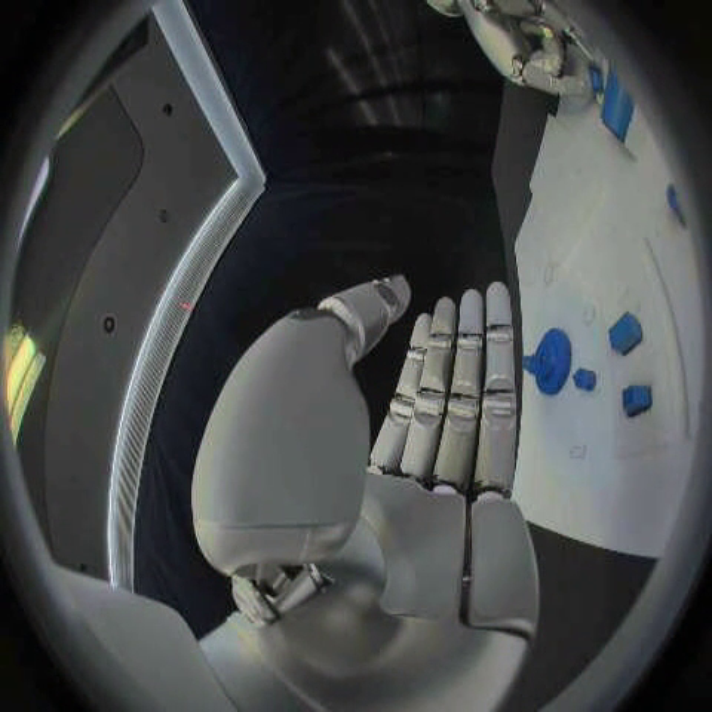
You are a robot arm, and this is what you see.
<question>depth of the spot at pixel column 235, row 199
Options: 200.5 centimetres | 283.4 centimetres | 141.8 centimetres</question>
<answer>141.8 centimetres</answer>
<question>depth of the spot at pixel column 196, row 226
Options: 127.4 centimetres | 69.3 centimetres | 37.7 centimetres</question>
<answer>127.4 centimetres</answer>
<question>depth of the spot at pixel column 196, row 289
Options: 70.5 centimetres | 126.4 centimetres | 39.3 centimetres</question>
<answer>126.4 centimetres</answer>
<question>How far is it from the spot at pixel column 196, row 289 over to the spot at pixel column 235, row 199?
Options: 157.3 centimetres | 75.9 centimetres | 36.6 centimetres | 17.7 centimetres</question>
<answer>75.9 centimetres</answer>
